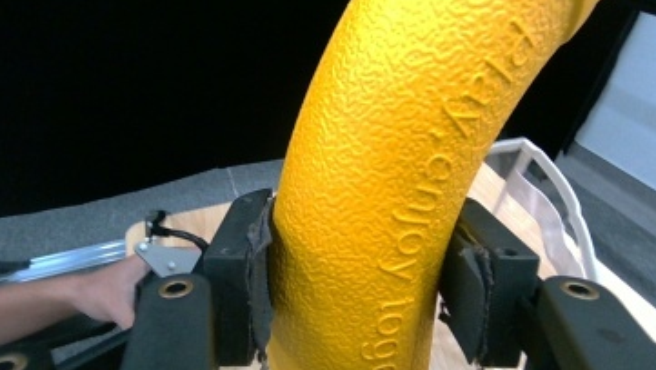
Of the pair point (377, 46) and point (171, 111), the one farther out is point (171, 111).
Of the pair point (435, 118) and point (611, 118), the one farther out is point (611, 118).
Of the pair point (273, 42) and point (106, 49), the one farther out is point (273, 42).
